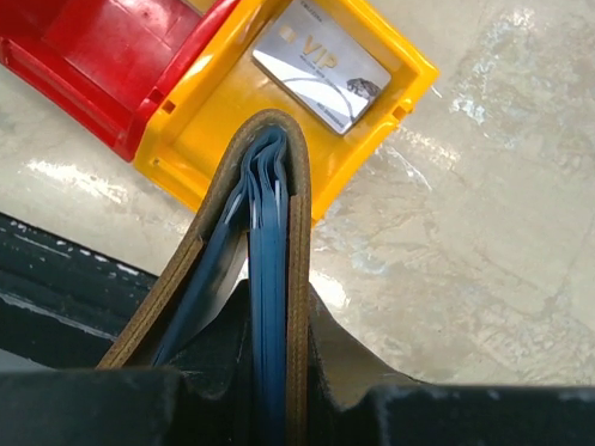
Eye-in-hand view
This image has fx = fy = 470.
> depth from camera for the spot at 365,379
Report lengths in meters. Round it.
Estimated at 0.07 meters.
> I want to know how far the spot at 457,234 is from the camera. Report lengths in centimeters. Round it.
The depth is 39 centimeters.
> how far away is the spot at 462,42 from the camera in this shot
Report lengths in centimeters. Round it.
It's roughly 36 centimeters from the lens.
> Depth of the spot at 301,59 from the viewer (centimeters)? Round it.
Depth: 33 centimeters.
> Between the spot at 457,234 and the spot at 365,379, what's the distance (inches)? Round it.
They're about 14 inches apart.
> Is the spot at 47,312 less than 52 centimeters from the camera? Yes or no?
yes
